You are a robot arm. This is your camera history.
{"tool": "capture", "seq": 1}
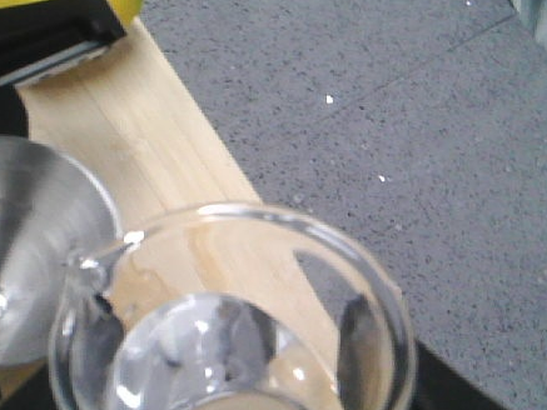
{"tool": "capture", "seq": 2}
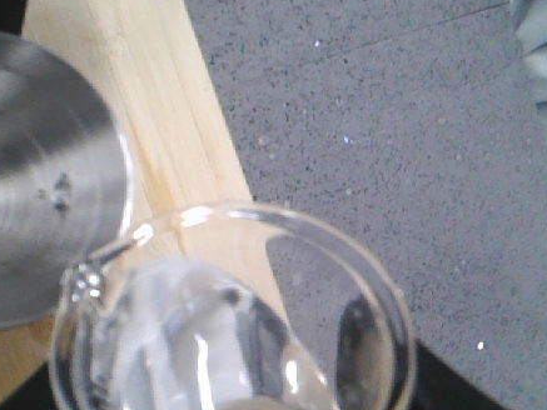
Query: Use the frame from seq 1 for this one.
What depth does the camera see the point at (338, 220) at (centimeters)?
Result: 34.8 centimetres.
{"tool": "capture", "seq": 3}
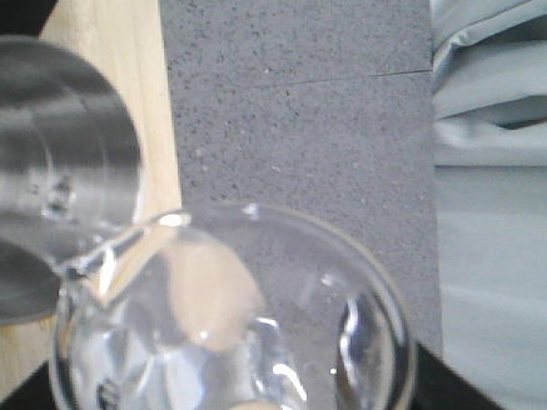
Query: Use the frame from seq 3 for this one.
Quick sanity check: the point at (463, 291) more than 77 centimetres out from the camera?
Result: No.
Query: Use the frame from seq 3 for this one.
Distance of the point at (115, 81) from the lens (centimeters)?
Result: 26.2 centimetres.
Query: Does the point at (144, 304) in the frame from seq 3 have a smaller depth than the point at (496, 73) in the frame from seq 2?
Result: Yes.
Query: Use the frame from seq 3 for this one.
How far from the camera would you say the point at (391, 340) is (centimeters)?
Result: 9.9 centimetres.
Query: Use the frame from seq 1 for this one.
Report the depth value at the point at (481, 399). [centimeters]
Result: 8.3 centimetres.
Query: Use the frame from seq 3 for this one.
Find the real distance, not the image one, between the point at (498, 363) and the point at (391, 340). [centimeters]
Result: 51.5 centimetres.
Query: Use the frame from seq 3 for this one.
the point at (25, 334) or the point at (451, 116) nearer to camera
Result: The point at (25, 334).
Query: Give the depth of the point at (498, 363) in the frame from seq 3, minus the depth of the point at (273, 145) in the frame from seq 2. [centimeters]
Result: 24.1 centimetres.
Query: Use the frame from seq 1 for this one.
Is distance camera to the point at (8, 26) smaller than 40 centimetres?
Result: Yes.
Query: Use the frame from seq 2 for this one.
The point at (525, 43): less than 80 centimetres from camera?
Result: Yes.
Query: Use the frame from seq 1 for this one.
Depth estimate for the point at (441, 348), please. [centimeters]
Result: 35.1 centimetres.
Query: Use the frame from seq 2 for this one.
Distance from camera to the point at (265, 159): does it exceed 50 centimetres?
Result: No.
